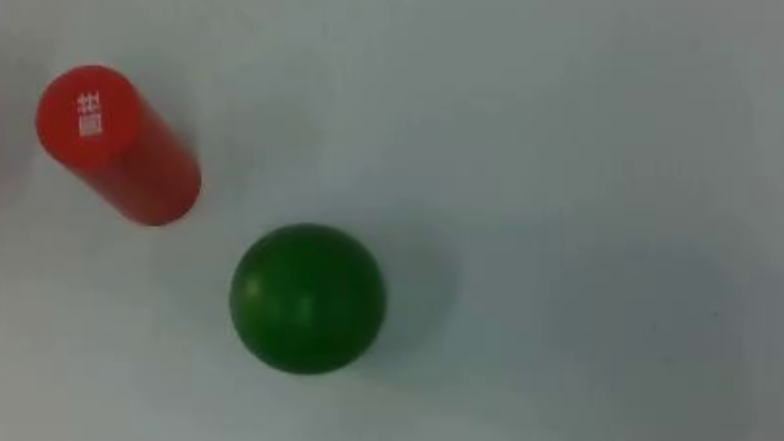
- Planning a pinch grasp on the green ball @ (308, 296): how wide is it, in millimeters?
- 44mm.
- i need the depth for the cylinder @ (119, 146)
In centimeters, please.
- 31cm.
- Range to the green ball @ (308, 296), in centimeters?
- 32cm.
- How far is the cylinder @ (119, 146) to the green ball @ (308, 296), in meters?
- 0.06m.
